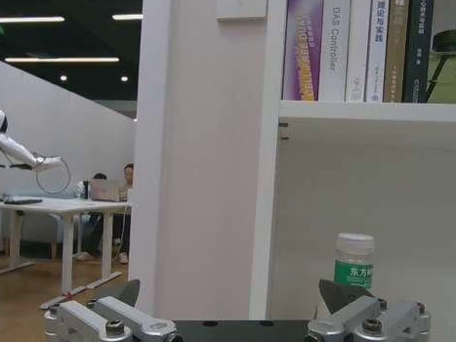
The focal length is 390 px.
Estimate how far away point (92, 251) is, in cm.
441.1
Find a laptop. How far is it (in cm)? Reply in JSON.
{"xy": [103, 191], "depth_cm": 425.3}
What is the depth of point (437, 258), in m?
0.604
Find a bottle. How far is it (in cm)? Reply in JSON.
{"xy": [355, 247], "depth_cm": 42.0}
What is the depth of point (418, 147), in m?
0.580
